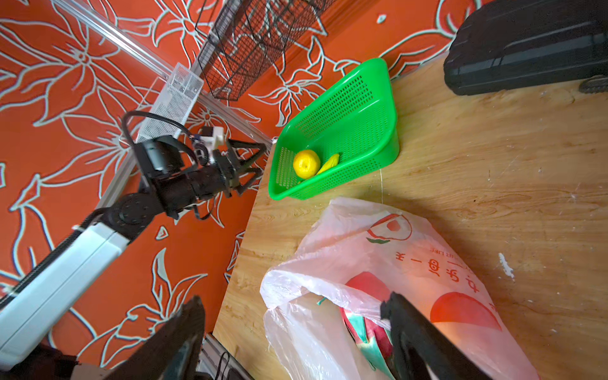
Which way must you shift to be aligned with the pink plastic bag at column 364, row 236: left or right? right
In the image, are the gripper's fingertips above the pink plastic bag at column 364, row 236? no
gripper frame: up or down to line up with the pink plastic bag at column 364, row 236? down
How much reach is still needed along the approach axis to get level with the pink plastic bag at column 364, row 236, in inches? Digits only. 7.0
